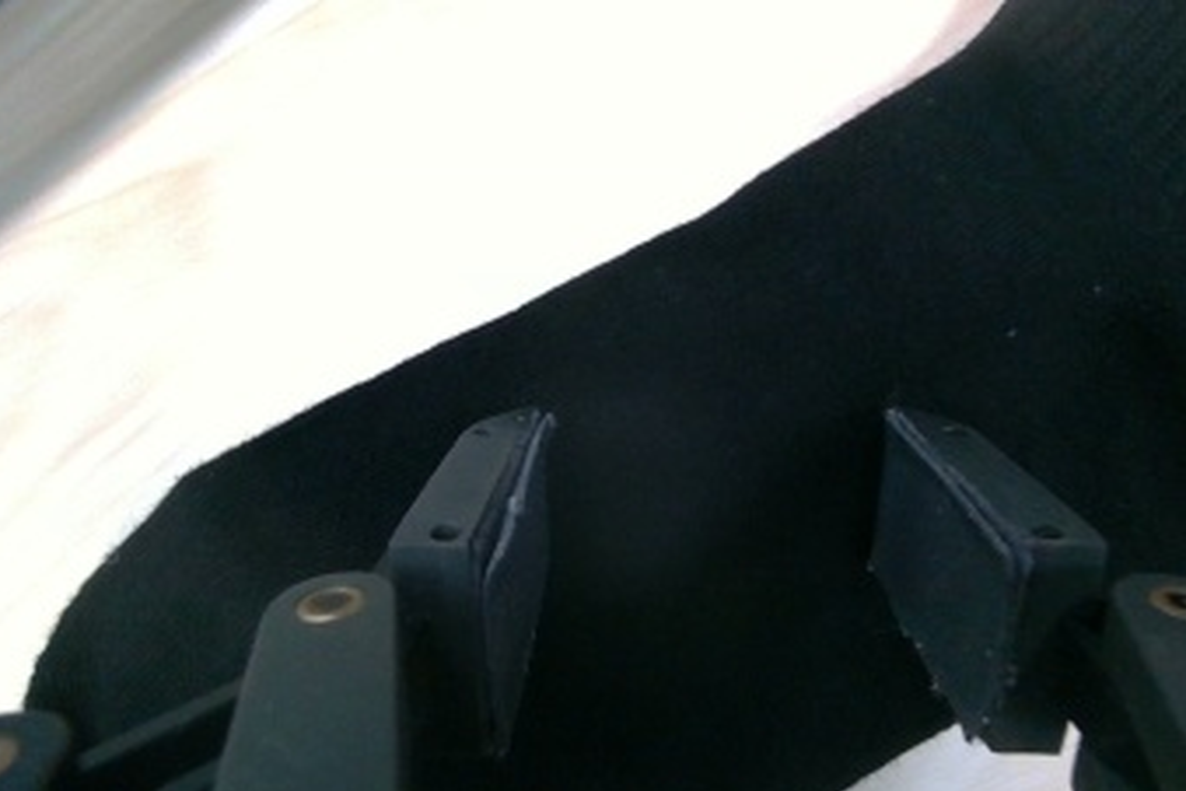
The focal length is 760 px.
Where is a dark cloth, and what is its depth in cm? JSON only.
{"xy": [1058, 257], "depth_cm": 10.0}
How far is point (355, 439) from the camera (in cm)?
9.7
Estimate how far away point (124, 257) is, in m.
0.114
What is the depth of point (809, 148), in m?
0.110
